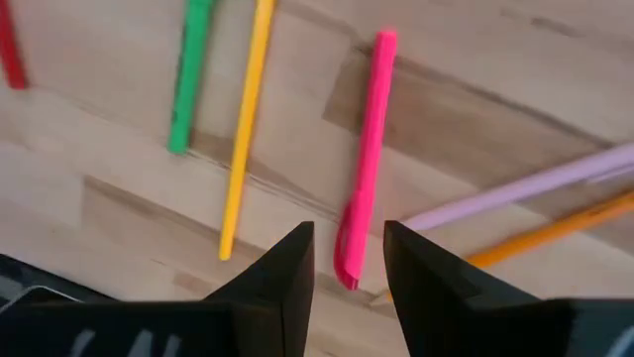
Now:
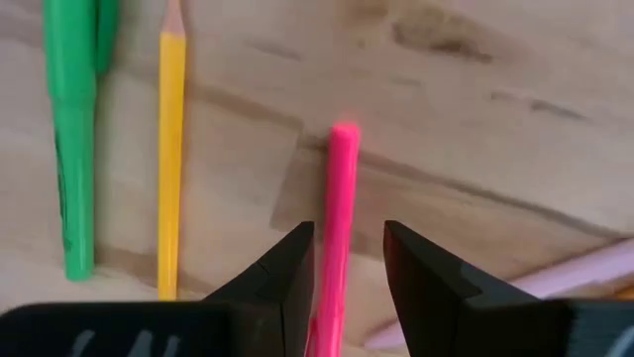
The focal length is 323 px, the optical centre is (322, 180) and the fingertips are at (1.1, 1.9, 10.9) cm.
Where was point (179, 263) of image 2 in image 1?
[250, 149]
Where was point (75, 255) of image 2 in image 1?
[179, 130]
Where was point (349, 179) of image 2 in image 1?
[386, 82]
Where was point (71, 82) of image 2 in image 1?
out of view
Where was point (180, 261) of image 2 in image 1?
[251, 149]
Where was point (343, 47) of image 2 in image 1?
out of view
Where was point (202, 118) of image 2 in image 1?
[283, 24]
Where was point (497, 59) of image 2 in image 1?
out of view
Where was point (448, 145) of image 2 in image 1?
[466, 53]
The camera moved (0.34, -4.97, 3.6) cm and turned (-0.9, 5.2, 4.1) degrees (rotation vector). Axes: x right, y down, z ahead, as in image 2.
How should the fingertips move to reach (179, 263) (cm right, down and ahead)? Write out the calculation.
In image 1: (250, 149)
Lens distortion: small
Without the rotation = (250, 149) rotated by (0.9, -5.2, -4.1) degrees = (216, 149)
Shift in y = 149 - 263 = -114 px
Pixels from centre = 149 - 180 = -31 px
Depth = (focal length * move down - pixels from centre * move ahead) / shift = (323 * (-4.97) - (-31) * 3.6) / (-114) = (-1605.31 - (-111.6)) / (-114) = -1493.71 / (-114) = 13.1 cm
Right of the camera = (x - centre x) * depth / focal length = (179 - 322) * 13.1 / 323 = -5.8 cm
Down from the camera = (y - centre y) * depth / focal length = (263 - 180) * 13.1 / 323 = 3.4 cm
From the fingertips = (right, down, depth) - fingertips = (-5.8, 3.4, 13.1) - (1.1, 1.9, 10.9) = (-6.9, 1.5, 2.2) cm
If I closed now, would that point be between the fingertips? no
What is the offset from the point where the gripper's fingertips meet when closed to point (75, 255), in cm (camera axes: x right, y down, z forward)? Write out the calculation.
In image 1: (179, 130)
Lens distortion: small
Without the rotation = (179, 130) rotated by (0.9, -5.2, -4.1) degrees = (138, 134)
Shift in y = 134 - 255 = -121 px
Pixels from centre = 134 - 180 = -46 px
Depth = (focal length * move down - pixels from centre * move ahead) / shift = (323 * (-4.97) - (-46) * 3.6) / (-121) = (-1605.31 - (-165.6)) / (-121) = -1439.71 / (-121) = 11.9 cm
Right of the camera = (x - centre x) * depth / focal length = (75 - 322) * 11.9 / 323 = -9.1 cm
Down from the camera = (y - centre y) * depth / focal length = (255 - 180) * 11.9 / 323 = 2.8 cm
From the fingertips = (right, down, depth) - fingertips = (-9.1, 2.8, 11.9) - (1.1, 1.9, 10.9) = (-10.2, 0.9, 1.0) cm
If I closed now, would that point be between the fingertips? no
